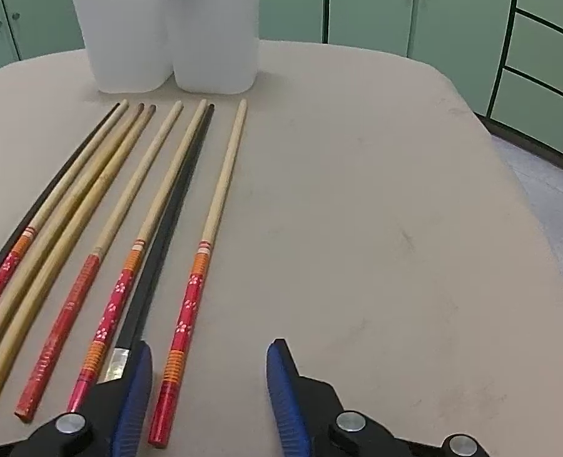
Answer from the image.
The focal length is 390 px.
camera to the desk at x=366, y=232 distance pls
Give it in inches. Digits only. -> 7.0
I need to know if point x=47, y=373 is closer than 10 inches to the camera. -> Yes.
Guess how far point x=519, y=352 is from the lens. Give it in inches. Digits only. -> 5.3
